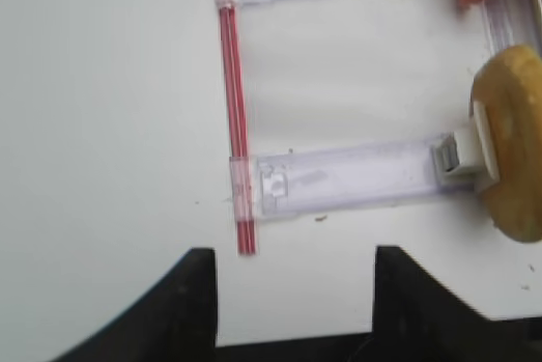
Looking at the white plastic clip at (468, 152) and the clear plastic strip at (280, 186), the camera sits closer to the white plastic clip.
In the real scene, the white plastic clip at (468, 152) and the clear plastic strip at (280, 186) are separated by 11 centimeters, point to point.
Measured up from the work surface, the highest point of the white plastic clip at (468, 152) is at 5 centimeters.
